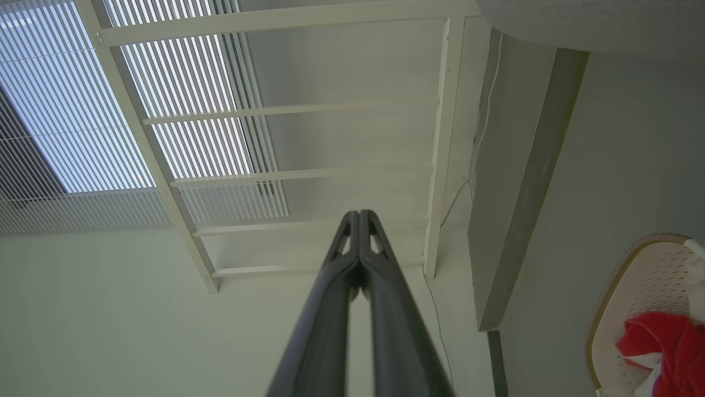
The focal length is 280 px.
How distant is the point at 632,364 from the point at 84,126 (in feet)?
5.25

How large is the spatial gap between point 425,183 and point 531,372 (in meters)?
0.69

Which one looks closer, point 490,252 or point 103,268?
point 490,252

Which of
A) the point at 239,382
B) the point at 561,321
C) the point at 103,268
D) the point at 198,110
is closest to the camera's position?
the point at 561,321

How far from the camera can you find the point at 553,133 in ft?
2.02

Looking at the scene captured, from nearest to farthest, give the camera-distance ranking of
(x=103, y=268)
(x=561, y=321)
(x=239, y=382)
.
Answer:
(x=561, y=321) < (x=239, y=382) < (x=103, y=268)

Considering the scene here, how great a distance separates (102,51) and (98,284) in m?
0.95

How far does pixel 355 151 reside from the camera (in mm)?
1045

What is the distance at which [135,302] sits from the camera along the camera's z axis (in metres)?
1.06

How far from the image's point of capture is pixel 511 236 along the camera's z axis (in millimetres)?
776

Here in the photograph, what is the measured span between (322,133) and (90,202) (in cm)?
103.9

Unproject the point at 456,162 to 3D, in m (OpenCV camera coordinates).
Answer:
(0.393, -0.137, 1.034)

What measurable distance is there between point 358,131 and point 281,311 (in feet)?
2.39

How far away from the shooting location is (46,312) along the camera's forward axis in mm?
1059

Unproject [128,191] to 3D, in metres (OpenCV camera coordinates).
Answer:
(-0.912, -0.027, 1.087)

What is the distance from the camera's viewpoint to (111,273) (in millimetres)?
1104

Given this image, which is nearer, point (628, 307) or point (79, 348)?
point (628, 307)

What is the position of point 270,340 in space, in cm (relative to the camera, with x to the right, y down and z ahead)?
(-30.0, 51.8, 99.6)

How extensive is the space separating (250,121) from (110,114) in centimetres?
59.0

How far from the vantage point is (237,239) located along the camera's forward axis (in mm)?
1093

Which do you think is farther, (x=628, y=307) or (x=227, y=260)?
(x=227, y=260)

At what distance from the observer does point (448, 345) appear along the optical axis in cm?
99.9

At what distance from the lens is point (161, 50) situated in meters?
0.71
